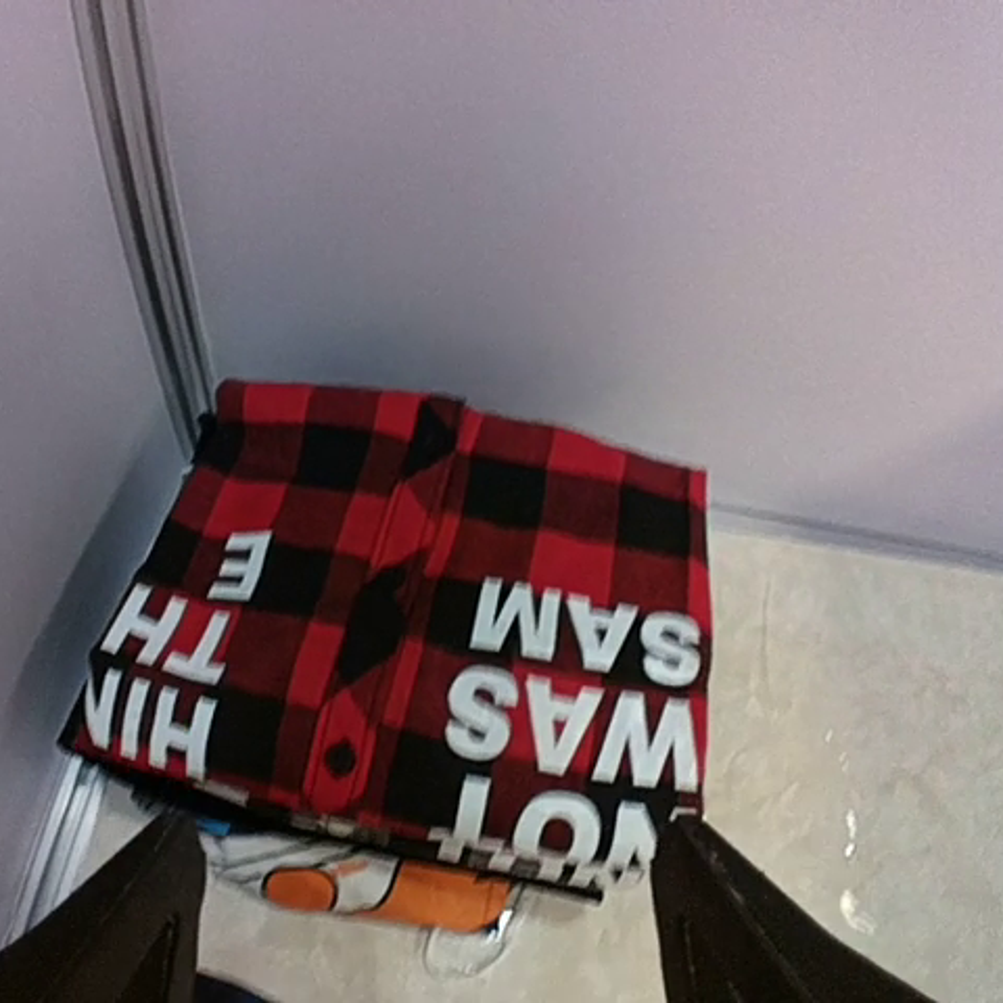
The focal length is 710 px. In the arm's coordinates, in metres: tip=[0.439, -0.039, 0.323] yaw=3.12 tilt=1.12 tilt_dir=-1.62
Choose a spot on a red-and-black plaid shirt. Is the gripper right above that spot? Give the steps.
Red-and-black plaid shirt: pixel (414, 615)
Spot straight below the gripper: (392, 949)
Gap right in the image ≈ 0.003 m
Gap up in the image ≈ 0.133 m
Image right, in the arm's axes = (cos(yaw), sin(yaw)) = (cos(3.12), sin(3.12)) = (-1.000, 0.022)
Image up, in the arm's axes = (-sin(yaw), cos(yaw)) = (-0.022, -1.000)
Move = gap right × image right + gap up × image up = 0.003 × (-1.000, 0.022) + 0.133 × (-0.022, -1.000) = (-0.006, -0.133) m
Target = tip + move = (0.439, -0.039) + (-0.006, -0.133) = (0.433, -0.172) m
Length of the move = √((-0.006)² + (-0.133)²) = 0.133 m
Lined up (within 0.02 m)? 0.133 ≥ 0.02, so no
